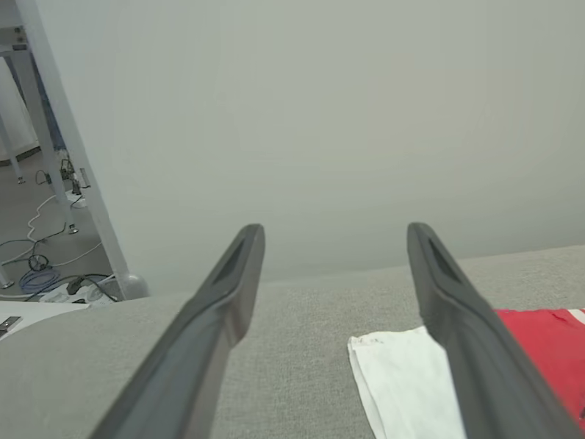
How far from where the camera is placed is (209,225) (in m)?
0.651

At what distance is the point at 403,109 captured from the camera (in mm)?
555

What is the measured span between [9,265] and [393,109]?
4.634 feet

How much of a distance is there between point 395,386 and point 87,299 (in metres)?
0.990

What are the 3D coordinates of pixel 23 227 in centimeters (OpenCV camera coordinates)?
(-117.1, 3.5, 161.5)

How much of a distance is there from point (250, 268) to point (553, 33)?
0.649 metres

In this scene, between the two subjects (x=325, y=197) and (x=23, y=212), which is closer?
(x=325, y=197)

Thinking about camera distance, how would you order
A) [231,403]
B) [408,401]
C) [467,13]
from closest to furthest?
[408,401]
[231,403]
[467,13]

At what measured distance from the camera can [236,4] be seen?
19.28 inches

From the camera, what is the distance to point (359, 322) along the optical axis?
339 mm

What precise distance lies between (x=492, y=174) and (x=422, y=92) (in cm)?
20.2

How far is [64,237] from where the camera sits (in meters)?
1.482

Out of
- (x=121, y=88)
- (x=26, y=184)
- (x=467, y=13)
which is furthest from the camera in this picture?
(x=26, y=184)

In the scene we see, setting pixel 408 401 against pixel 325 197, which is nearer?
pixel 408 401

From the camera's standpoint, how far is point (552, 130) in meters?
0.570

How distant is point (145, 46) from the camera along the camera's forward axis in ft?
1.696

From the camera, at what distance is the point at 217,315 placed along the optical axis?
0.076 metres

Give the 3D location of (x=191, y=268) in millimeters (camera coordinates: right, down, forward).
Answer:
(-191, 91, 694)

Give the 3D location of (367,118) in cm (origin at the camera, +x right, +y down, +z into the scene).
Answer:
(12.0, -16.2, 56.2)

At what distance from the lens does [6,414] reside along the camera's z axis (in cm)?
30.6

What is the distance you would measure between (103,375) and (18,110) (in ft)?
8.856

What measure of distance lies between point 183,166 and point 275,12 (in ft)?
0.908

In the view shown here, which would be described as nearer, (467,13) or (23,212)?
(467,13)
